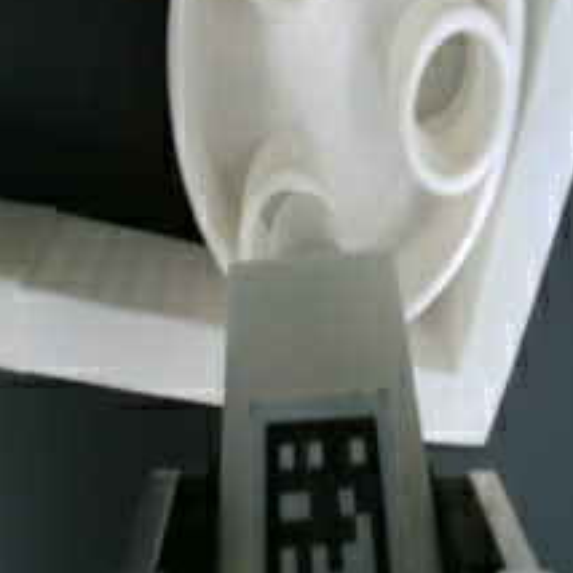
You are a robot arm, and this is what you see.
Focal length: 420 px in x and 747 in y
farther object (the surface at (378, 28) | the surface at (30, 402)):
surface at (30, 402)
